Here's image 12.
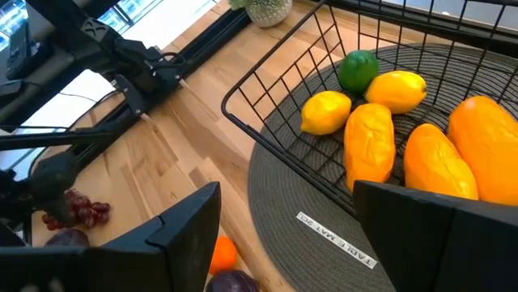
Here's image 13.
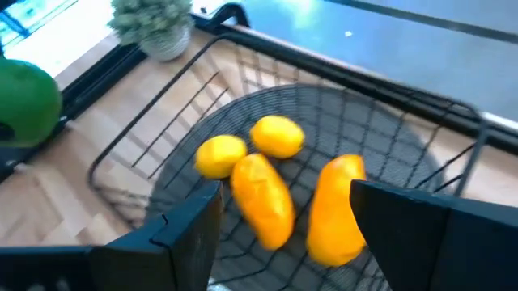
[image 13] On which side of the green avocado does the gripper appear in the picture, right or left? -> Right.
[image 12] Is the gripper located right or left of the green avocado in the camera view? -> Left.
